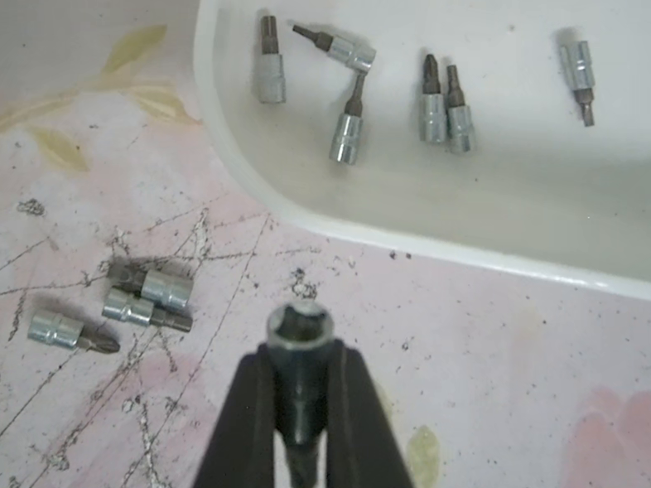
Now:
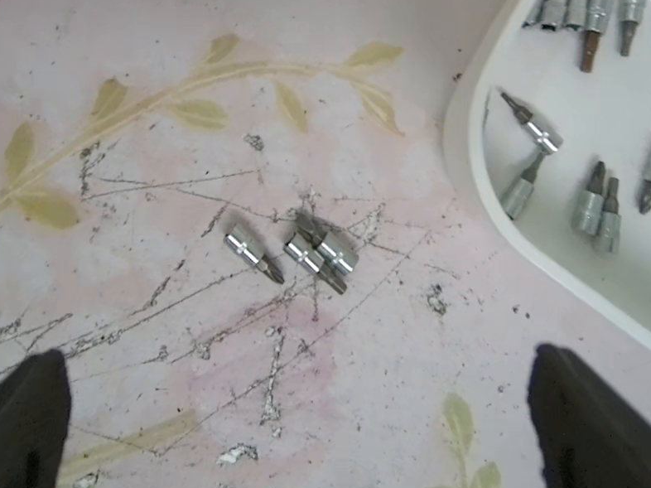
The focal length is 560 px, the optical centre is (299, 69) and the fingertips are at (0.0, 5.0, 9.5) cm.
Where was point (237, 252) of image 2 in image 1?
[49, 342]
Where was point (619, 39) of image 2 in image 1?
out of view
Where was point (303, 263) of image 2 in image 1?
[130, 319]
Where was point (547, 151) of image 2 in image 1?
[364, 71]
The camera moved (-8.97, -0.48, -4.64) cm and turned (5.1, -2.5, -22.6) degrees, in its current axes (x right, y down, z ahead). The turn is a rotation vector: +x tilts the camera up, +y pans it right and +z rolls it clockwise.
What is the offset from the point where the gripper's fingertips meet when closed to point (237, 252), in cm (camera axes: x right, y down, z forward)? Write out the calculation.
Match in image 1: (49, 342)
Lens distortion: small
Corrected for the turn = (49, 342) rotated by (-5.1, 2.5, 22.6) degrees = (-28, 281)
Shift in x = -28 - 237 = -265 px
Pixels from centre = -28 - 299 = -327 px
Depth = (focal length × move right - pixels from centre × move ahead) / shift = (560 × (-8.97) - (-327) × (-4.64)) / (-265) = (-5023.2 - 1517.28) / (-265) = -6540.48 / (-265) = 24.7 cm
Right of the camera ≈ -2.7 cm
Down from the camera ≈ 7.6 cm
From the fingertips = (right, down, depth) - fingertips = (-2.7, 7.6, 24.7) - (0.0, 5.0, 9.5) = (-2.7, 2.6, 15.2) cm
Would closing now pinch that exact spot? no
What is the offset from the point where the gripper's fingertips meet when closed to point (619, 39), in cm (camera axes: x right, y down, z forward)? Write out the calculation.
Match in image 1: out of view, so can't triangulate
Depth ≈ 28.3 cm
Right of the camera ≈ 16.3 cm
Down from the camera ≈ -1.4 cm
From the fingertips = (right, down, depth) - fingertips = (16.3, -1.4, 28.3) - (0.0, 5.0, 9.5) = (16.3, -6.4, 18.8) cm
Would closing now pinch that exact spot? no
